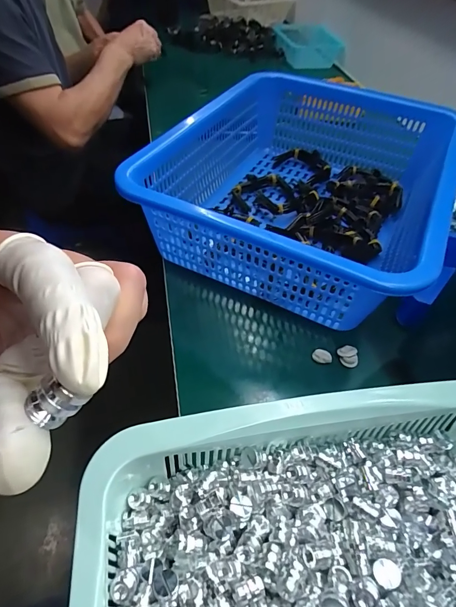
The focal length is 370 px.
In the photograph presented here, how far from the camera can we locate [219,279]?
49.2 centimetres

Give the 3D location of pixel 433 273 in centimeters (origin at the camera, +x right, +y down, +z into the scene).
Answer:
(18.6, -2.7, 35.1)

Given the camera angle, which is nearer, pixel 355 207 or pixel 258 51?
pixel 355 207

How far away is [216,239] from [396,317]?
245mm

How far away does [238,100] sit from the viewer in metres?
0.620

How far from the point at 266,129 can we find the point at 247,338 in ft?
1.417

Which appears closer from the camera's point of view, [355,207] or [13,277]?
[13,277]

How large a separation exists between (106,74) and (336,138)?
19.31 inches

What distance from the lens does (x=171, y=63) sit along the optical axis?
1028 mm

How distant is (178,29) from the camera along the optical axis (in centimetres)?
120.2

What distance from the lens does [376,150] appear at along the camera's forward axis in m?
0.667

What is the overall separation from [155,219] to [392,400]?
12.80 inches

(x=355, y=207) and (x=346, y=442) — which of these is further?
(x=355, y=207)

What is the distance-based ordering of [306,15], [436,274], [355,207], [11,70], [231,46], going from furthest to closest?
[306,15]
[231,46]
[11,70]
[355,207]
[436,274]

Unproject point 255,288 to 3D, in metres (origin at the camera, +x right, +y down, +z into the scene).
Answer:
(0.034, -0.018, 0.466)

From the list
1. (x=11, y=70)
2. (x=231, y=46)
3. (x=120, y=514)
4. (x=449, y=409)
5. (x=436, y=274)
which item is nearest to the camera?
(x=120, y=514)

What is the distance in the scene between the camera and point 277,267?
407 millimetres

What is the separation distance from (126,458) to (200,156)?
1.535ft

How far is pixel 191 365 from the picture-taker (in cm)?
45.2

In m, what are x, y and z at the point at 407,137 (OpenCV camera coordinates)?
(0.296, -0.274, 0.639)

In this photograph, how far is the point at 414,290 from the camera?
0.341m

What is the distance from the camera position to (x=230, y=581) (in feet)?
0.682

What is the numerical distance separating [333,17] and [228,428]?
1530 millimetres
